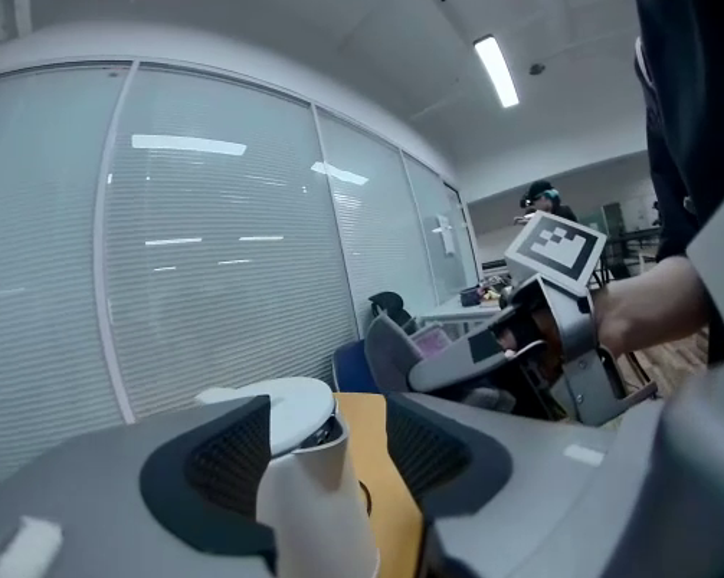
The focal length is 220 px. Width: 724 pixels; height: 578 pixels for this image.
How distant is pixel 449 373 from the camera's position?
13.1cm

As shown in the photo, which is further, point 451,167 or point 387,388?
point 451,167

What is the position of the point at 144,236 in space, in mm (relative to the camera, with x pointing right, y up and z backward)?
(-743, 186, -527)

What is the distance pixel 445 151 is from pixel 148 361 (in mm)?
4528

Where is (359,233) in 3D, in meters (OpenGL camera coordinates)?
(-0.015, 0.345, -1.326)

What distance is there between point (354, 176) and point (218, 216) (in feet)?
3.19

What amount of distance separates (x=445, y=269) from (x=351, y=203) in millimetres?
1450

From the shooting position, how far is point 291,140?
104.0 centimetres

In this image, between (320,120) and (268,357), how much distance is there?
1.50 metres

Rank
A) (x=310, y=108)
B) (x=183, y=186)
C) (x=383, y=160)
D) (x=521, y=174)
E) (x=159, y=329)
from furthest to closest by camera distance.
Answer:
(x=521, y=174) → (x=383, y=160) → (x=310, y=108) → (x=183, y=186) → (x=159, y=329)

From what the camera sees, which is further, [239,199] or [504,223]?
[504,223]

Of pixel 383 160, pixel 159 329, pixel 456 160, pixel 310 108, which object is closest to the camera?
pixel 159 329

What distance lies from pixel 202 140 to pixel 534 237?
115.8 cm

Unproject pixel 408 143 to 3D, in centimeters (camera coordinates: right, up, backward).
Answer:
(56.6, 170.1, -225.6)

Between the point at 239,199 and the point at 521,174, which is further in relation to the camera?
the point at 521,174

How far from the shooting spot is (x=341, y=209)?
1.25m

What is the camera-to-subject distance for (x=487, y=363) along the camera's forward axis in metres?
0.12

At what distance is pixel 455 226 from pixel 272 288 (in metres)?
2.85

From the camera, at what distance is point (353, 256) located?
1259mm

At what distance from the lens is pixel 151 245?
546 mm

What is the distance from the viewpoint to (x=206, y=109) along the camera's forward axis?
69.4 cm

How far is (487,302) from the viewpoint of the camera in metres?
1.66

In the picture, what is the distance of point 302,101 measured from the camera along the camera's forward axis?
1.14 meters
